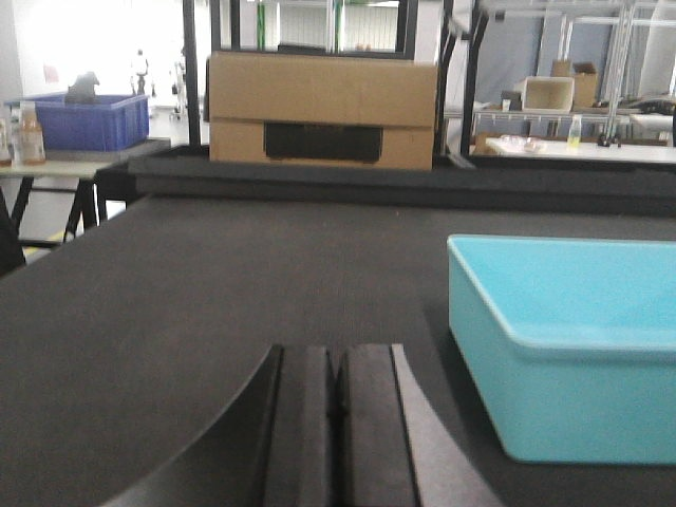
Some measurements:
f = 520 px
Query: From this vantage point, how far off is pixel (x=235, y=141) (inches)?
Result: About 44.0 in.
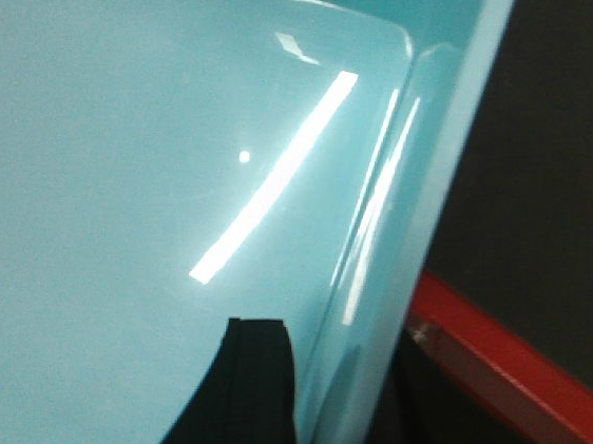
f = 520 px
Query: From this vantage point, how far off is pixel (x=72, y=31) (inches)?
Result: About 7.6 in.
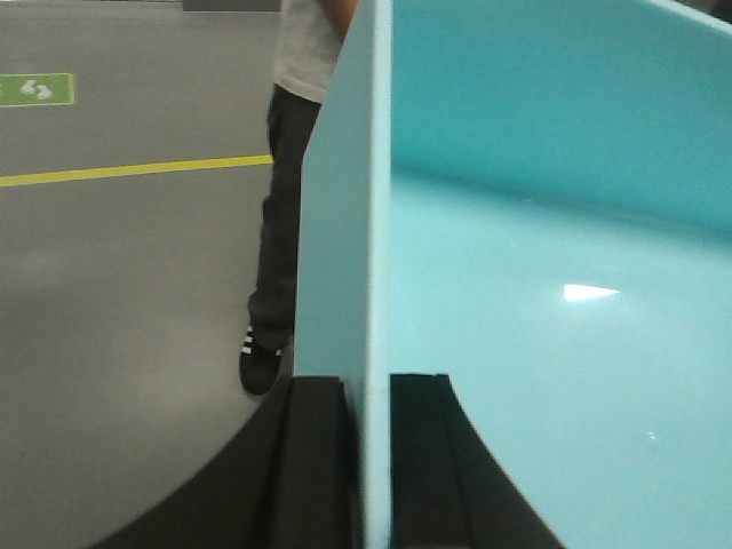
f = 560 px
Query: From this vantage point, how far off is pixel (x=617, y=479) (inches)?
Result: About 8.8 in.
